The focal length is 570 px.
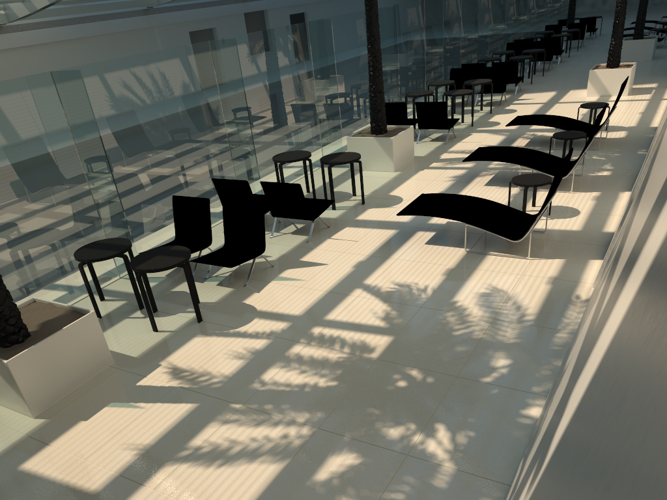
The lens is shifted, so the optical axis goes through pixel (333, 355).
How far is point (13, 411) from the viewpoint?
5513mm

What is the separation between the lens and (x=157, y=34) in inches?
862

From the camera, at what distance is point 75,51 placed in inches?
755

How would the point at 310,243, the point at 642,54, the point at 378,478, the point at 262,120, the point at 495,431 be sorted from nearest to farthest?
the point at 378,478
the point at 495,431
the point at 310,243
the point at 262,120
the point at 642,54

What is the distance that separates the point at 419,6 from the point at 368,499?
47.2 ft

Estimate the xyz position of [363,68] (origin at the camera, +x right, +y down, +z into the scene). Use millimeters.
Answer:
(658, -6373, 12606)

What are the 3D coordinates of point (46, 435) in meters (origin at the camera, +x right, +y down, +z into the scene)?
(-2.60, 0.72, 5.14)

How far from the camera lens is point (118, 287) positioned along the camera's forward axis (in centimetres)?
777

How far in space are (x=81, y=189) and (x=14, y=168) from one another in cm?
88

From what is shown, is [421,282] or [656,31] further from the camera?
[656,31]

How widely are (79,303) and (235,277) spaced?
206cm

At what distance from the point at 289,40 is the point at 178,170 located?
3.67 metres

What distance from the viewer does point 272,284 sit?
24.1 feet

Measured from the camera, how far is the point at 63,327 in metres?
5.56

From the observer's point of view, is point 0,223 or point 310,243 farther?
point 310,243

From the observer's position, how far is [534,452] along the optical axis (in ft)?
7.19

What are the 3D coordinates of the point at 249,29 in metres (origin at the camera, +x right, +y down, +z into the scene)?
(-4.23, -16.35, 28.46)

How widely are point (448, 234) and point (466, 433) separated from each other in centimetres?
431

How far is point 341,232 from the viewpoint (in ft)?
28.3

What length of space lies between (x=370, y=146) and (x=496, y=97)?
7.51 metres

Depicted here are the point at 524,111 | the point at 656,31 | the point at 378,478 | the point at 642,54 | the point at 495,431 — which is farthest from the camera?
the point at 656,31

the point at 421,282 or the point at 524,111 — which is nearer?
the point at 421,282

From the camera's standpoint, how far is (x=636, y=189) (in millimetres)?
5652
